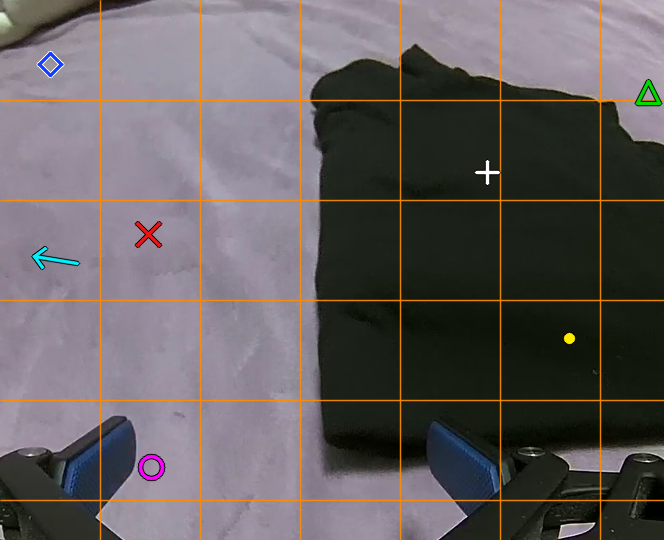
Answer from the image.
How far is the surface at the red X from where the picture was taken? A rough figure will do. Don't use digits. Thirty-one centimetres.
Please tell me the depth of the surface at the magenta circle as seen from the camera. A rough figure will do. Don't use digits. Twenty-two centimetres.
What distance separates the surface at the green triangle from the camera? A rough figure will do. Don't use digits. Thirty-six centimetres.
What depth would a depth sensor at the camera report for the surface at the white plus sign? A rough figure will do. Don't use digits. Twenty-seven centimetres.
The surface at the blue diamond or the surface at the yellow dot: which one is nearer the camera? The surface at the yellow dot.
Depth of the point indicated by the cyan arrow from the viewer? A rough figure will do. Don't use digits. Thirty-one centimetres.
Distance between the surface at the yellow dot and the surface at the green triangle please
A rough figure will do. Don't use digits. Twenty-nine centimetres.
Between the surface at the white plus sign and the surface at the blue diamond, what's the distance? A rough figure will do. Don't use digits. Forty-nine centimetres.
